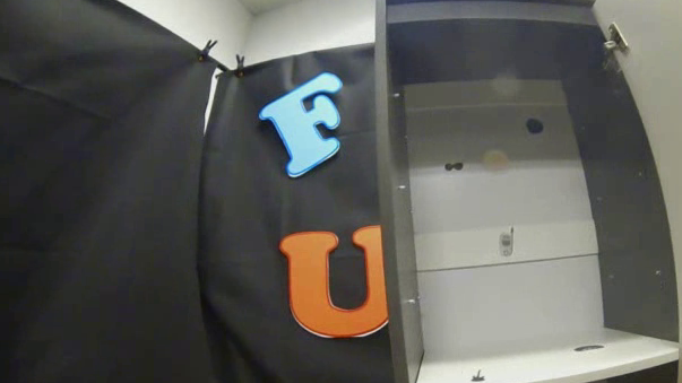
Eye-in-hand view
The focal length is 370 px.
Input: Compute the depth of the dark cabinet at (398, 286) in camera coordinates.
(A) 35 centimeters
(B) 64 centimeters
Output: (A) 35 centimeters
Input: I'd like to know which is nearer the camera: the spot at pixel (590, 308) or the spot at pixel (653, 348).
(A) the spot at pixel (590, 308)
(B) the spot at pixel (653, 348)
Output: (B) the spot at pixel (653, 348)
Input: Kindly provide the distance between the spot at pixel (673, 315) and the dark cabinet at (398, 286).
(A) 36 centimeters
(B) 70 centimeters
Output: (A) 36 centimeters
